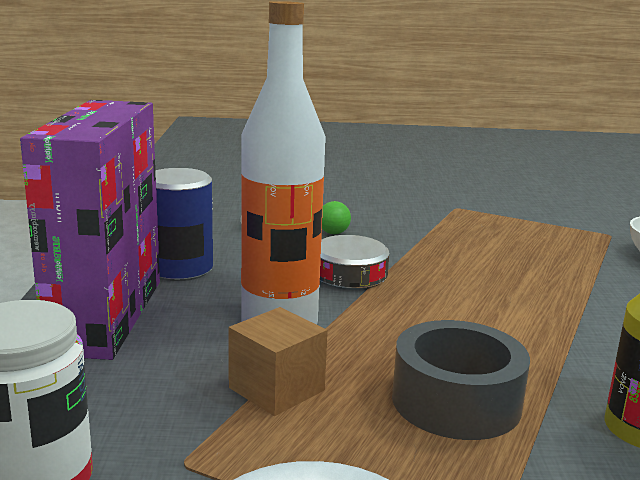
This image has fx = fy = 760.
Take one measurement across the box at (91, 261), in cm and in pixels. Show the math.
Actual size ~ 24.1 cm
Edge pixels: (85, 103), (96, 358)
Apparent size = sqrt((96 - 85)**2 + (358 - 103)**2) = 255 px
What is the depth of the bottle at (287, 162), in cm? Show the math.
Actual size ~ 7.2 cm
Edge pixels: (242, 161), (323, 163)
Apparent size = sqrt((323 - 242)**2 + (163 - 161)**2) = 81 px
Depth = focal length * actual size / apparent size = 760 * 7.2 / 81 = 67.6 cm
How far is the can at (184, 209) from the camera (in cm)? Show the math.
Actual size ~ 12.3 cm
Edge pixels: (183, 168), (187, 280)
Apparent size = sqrt((187 - 183)**2 + (280 - 168)**2) = 112 px
Depth = focal length * actual size / apparent size = 760 * 12.3 / 112 = 83.5 cm
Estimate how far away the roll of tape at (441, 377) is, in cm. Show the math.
Actual size ~ 10.0 cm
Edge pixels: (394, 371), (525, 388)
Apparent size = sqrt((525 - 394)**2 + (388 - 371)**2) = 132 px
Depth = focal length * actual size / apparent size = 760 * 10.0 / 132 = 57.6 cm
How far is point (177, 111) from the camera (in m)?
3.58
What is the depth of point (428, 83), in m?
3.61
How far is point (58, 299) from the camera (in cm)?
65.0
